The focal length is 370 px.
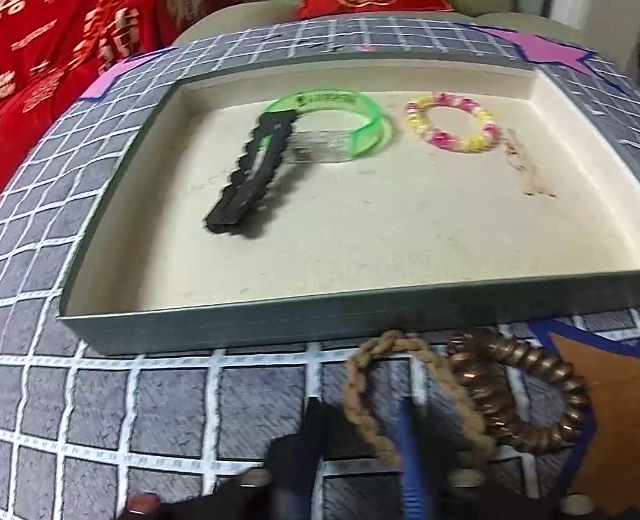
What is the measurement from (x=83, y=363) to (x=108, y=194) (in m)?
0.085

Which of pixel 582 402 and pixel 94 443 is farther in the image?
pixel 94 443

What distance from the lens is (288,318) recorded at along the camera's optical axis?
4.81 inches

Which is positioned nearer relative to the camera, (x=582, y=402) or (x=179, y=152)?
(x=582, y=402)

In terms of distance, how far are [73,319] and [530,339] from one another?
0.184 meters

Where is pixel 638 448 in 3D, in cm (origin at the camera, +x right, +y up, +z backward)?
(13.0, -7.3, -9.3)

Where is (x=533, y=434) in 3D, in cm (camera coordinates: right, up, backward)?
(7.4, -5.9, -10.1)

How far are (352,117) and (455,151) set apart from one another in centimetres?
7.3

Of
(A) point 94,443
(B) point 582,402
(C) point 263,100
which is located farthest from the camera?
(C) point 263,100

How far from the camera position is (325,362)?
13.4 centimetres

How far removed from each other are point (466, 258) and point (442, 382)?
61mm

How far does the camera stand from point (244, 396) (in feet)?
0.423

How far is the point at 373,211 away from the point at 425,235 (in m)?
0.028

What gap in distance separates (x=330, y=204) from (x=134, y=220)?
108 mm

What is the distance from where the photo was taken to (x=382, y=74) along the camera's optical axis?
0.831 feet

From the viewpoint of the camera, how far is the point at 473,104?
9.05 inches

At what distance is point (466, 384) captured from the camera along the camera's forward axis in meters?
0.113

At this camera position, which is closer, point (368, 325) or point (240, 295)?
point (368, 325)

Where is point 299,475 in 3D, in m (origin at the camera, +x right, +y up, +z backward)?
(-0.006, -0.052, -0.078)

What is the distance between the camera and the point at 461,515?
0.060 metres

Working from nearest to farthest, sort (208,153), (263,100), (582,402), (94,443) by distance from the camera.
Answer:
1. (582,402)
2. (94,443)
3. (208,153)
4. (263,100)

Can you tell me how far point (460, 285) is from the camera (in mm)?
110

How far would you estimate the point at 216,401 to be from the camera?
0.129 m
